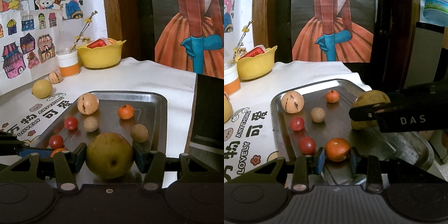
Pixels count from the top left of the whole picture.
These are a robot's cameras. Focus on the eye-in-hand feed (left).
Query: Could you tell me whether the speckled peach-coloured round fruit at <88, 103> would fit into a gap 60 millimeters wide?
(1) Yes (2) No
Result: 1
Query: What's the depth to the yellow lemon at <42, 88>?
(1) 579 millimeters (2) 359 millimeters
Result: 2
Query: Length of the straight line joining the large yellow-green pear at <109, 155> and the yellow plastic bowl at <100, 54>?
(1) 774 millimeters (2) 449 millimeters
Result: 2
